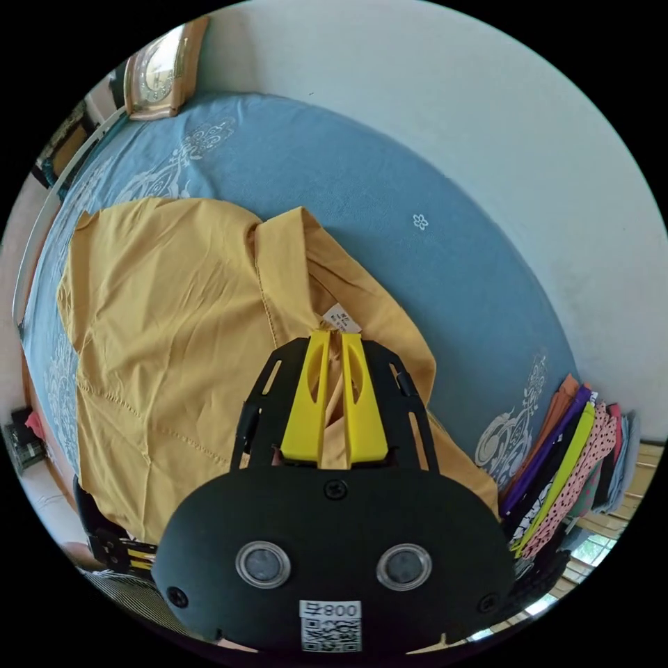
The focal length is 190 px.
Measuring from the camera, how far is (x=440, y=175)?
244mm

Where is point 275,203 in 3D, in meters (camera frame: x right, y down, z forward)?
(-0.079, -0.176, 0.214)

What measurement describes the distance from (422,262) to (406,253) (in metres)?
0.026

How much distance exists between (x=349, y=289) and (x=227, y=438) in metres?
0.230

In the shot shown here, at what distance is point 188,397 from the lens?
0.189 metres

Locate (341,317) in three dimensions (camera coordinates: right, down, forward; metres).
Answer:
(0.007, -0.023, 0.219)

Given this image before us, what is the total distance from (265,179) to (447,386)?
1.283 ft

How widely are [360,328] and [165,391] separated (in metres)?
0.250

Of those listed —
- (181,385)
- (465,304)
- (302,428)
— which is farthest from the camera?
(465,304)

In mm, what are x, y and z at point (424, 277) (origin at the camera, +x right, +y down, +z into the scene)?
(120, -81, 240)

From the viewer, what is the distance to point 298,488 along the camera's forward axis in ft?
0.144

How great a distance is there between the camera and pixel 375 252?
23.1 cm

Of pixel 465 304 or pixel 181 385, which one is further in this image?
pixel 465 304

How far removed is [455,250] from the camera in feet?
0.809

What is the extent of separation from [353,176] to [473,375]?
1.144 ft

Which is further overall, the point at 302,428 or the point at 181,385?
the point at 181,385

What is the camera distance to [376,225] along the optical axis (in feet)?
0.755

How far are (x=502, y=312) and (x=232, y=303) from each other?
41.1 cm

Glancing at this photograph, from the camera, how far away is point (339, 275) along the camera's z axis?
0.695 ft

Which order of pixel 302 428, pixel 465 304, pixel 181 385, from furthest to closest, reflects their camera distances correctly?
pixel 465 304 → pixel 181 385 → pixel 302 428

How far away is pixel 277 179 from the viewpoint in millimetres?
212

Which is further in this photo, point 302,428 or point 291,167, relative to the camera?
point 291,167

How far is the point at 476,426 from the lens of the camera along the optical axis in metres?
0.260
